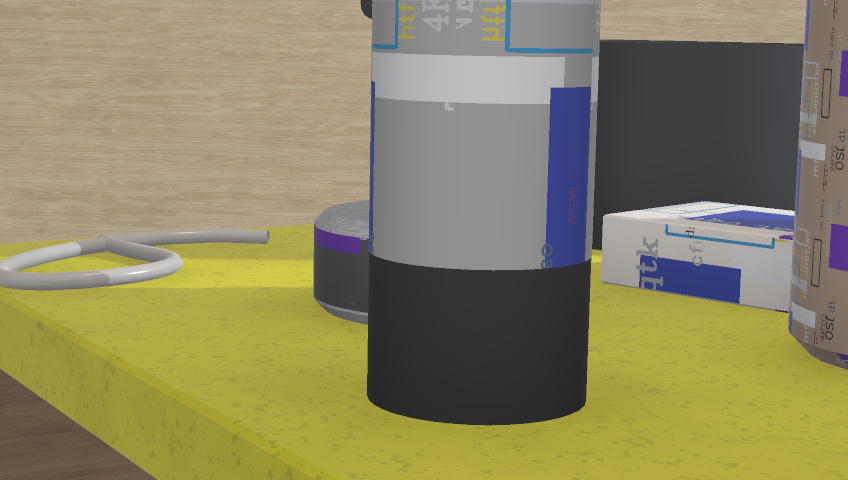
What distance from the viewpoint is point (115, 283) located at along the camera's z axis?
558 millimetres

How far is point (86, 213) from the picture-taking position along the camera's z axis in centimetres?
380.9

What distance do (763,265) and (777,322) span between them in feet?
0.10

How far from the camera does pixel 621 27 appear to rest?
3.72 metres

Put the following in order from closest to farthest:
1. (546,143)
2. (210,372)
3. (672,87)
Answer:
(546,143) → (210,372) → (672,87)

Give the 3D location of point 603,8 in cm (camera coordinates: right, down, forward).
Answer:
(45.4, -58.5, 371.2)

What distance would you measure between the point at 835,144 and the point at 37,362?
273 millimetres

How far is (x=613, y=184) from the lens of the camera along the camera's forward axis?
66.6 centimetres

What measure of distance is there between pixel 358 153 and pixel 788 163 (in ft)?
10.29

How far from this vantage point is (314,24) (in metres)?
3.73

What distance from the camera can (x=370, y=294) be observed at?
392 mm

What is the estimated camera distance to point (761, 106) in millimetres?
651

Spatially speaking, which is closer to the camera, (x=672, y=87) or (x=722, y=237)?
(x=722, y=237)

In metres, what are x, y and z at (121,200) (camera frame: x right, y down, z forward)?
(-0.783, -0.102, 3.802)

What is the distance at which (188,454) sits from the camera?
1.297ft

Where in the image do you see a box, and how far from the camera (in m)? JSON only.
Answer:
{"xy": [703, 252], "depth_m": 0.553}

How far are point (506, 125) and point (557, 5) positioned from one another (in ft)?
0.11

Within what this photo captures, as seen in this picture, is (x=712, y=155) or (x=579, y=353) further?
(x=712, y=155)
